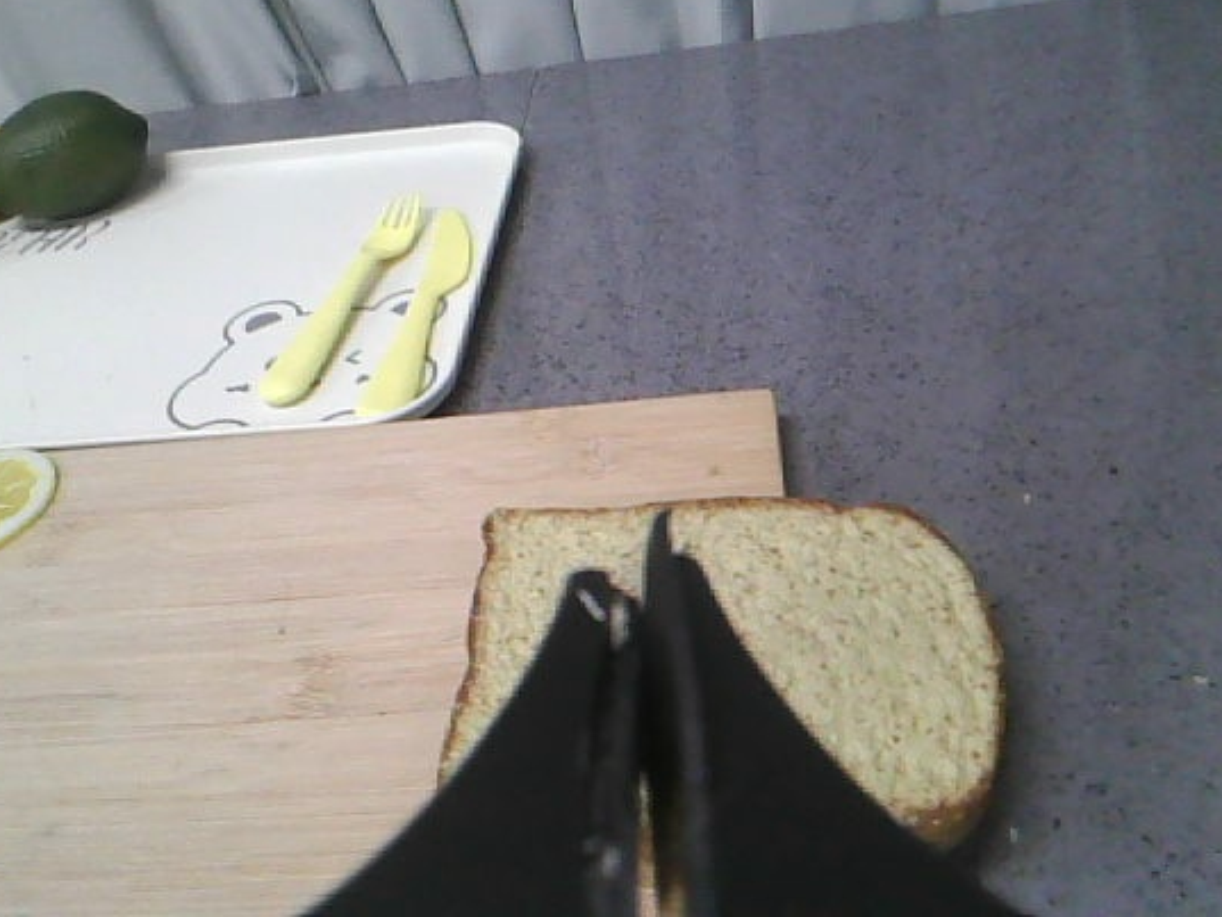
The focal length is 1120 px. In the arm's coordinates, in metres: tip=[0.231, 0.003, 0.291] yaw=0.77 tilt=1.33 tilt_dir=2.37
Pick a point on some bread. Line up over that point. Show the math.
Bread: at (859, 610)
Where the gripper would land: below the image
Offset right in the image ≈ 0.038 m
Offset up in the image ≈ 0.130 m
Image right, in the arm's axes = (cos(yaw), sin(yaw)) = (cos(0.77), sin(0.77)) = (0.718, 0.696)
Image up, in the arm's axes = (-sin(yaw), cos(yaw)) = (-0.696, 0.718)
Move = offset right × image right + offset up × image up = 0.038 × (0.718, 0.696) + 0.130 × (-0.696, 0.718) = (-0.063, 0.120) m
Target = tip + move = (0.231, 0.003) + (-0.063, 0.120) = (0.168, 0.123) m
Distance to move = √((-0.063)² + 0.120²) = 0.136 m
Lined up before moving (within 0.02 m)? 0.136 ≥ 0.02, so no
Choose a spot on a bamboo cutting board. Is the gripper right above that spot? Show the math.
Bamboo cutting board: at (171, 706)
Where the gripper would land: below the image
Offset right in the image ≈ -0.162 m
Offset up in the image ≈ 0.136 m
Image right, in the arm's axes = (cos(yaw), sin(yaw)) = (cos(0.77), sin(0.77)) = (0.718, 0.696)
Image up, in the arm's axes = (-sin(yaw), cos(yaw)) = (-0.696, 0.718)
Move = offset right × image right + offset up × image up = -0.162 × (0.718, 0.696) + 0.136 × (-0.696, 0.718) = (-0.211, -0.015) m
Target = tip + move = (0.231, 0.003) + (-0.211, -0.015) = (0.020, -0.012) m
Distance to move = √((-0.211)² + (-0.015)²) = 0.212 m
Lined up (within 0.02 m)? 0.212 ≥ 0.02, so no
